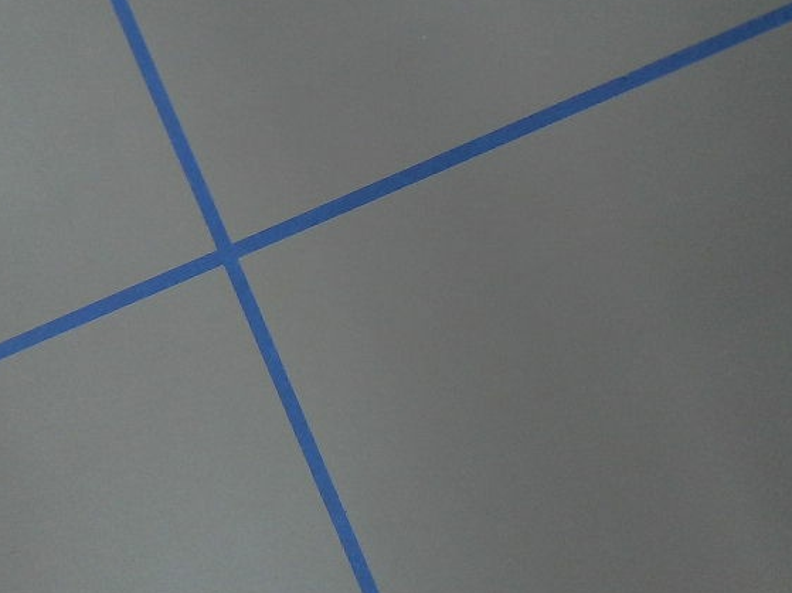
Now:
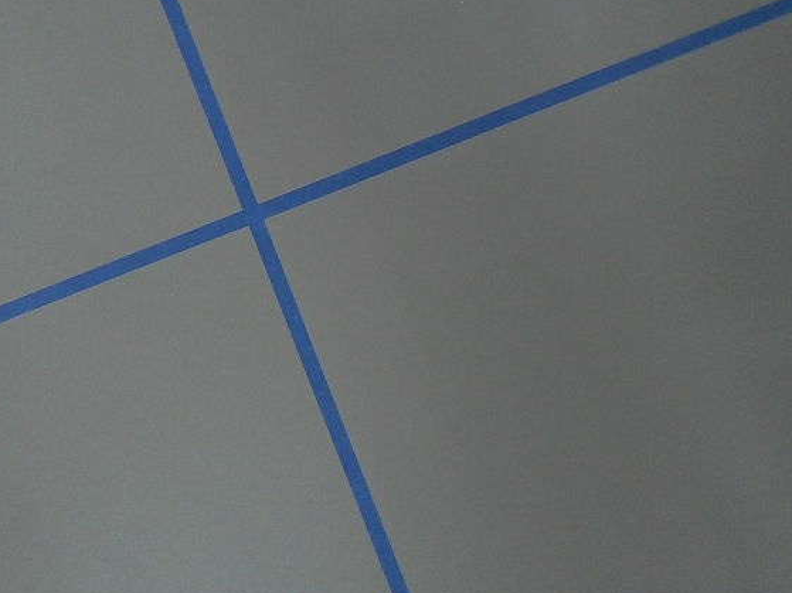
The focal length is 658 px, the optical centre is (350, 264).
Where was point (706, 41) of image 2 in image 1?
[679, 65]
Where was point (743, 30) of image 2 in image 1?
[717, 51]
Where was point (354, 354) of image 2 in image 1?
[330, 388]
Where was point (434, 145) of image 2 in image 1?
[402, 180]
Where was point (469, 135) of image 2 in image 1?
[438, 168]
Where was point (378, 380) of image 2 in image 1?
[354, 413]
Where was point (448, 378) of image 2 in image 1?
[423, 410]
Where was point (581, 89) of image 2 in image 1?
[550, 119]
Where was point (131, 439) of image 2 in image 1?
[118, 472]
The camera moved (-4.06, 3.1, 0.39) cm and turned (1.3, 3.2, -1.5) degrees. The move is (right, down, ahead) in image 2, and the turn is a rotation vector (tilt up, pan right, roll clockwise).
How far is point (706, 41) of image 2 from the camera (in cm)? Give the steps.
Match in image 1: (679, 65)
Lens distortion: small
Without the rotation = (679, 65) rotated by (-1.3, -3.2, 1.5) degrees = (637, 94)
Parallax in x = 637 - 706 = -69 px
Pixels from centre = 637 - 350 = 287 px
Depth = (focal length · move right - pixels from centre · move ahead) / parallax = (658 · (-4.06) - 287 · 0.39) / (-69) = (-2671.48 - 111.93) / (-69) = -2783.41 / (-69) = 40.3 cm
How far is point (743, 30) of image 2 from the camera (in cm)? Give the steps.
Match in image 1: (717, 51)
Lens distortion: small
Without the rotation = (717, 51) rotated by (-1.3, -3.2, 1.5) degrees = (673, 82)
Parallax in x = 673 - 743 = -70 px
Pixels from centre = 673 - 350 = 323 px
Depth = (focal length · move right - pixels from centre · move ahead) / parallax = (658 · (-4.06) - 323 · 0.39) / (-70) = (-2671.48 - 125.97) / (-70) = -2797.45 / (-70) = 40.0 cm
